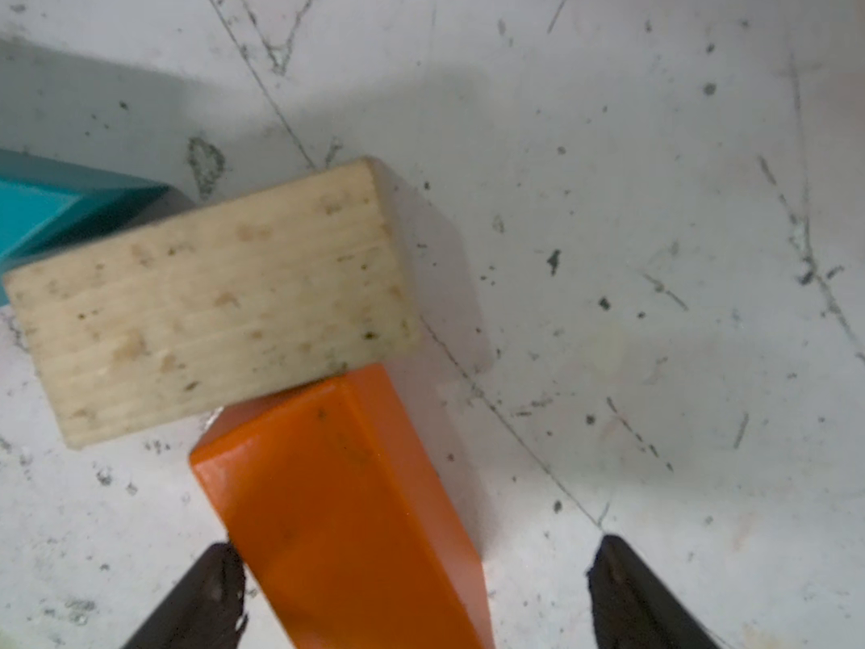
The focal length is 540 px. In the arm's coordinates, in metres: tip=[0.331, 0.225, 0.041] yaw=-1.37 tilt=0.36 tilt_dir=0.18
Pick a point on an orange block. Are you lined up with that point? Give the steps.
Orange block: at (337, 502)
Where the gripper would land: (412, 576)
Gap right in the image: about -0.012 m
Gap up in the image: about 0.016 m
Image right, in the arm's axes = (cos(yaw), sin(yaw)) = (cos(-1.37), sin(-1.37)) = (0.199, -0.980)
Image up, in the arm's axes = (-sin(yaw), cos(yaw)) = (0.980, 0.199)
Move = gap right * image right + gap up * image up = -0.012 * (0.199, -0.980) + 0.016 * (0.980, 0.199) = (0.013, 0.015) m
New position = tip + move = (0.331, 0.225) + (0.013, 0.015) = (0.344, 0.240) m
Length of the move = sqrt(0.013^2 + 0.015^2) = 0.01985 m
Lined up (within 0.02 m)? 0.01985 < 0.02, so yes
